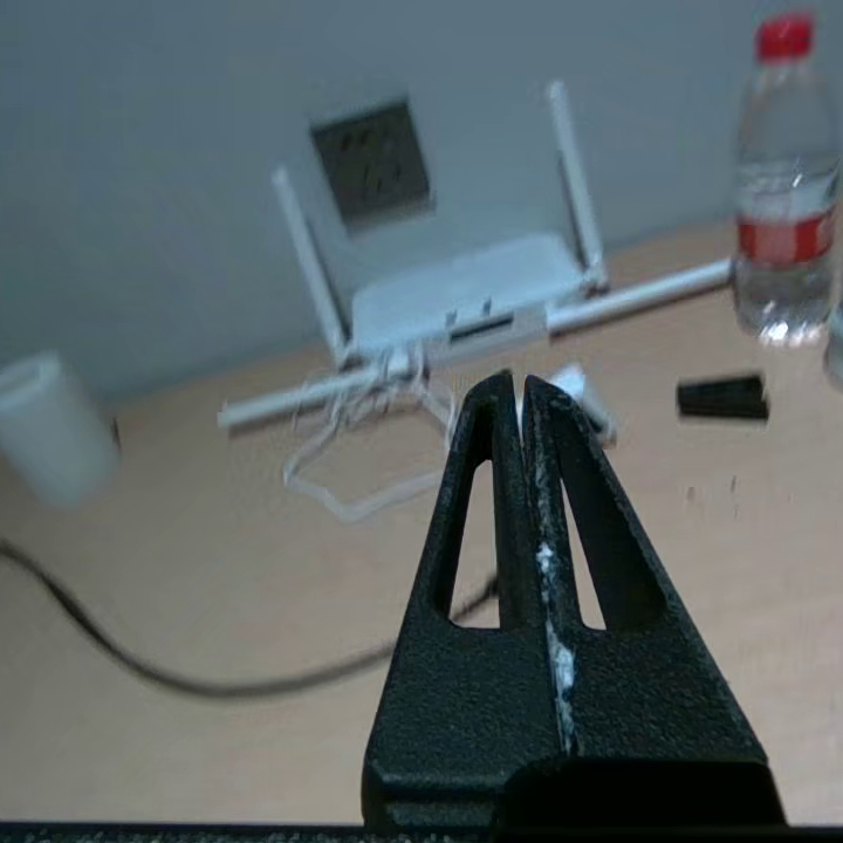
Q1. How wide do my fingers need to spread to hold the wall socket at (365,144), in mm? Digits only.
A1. 92

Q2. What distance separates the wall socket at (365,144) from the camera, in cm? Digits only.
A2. 70.3

